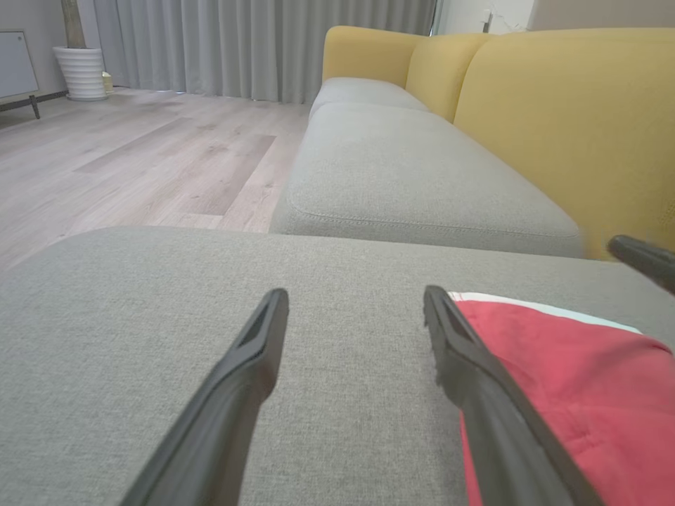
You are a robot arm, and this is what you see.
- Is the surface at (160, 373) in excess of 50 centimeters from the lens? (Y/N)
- N.
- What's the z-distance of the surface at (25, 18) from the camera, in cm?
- Around 236.4 centimeters.
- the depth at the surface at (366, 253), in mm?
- Around 390 millimeters.
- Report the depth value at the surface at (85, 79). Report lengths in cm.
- Around 270.7 centimeters.
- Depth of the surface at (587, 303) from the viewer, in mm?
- Around 313 millimeters.
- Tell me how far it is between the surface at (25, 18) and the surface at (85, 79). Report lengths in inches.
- Around 18.8 inches.
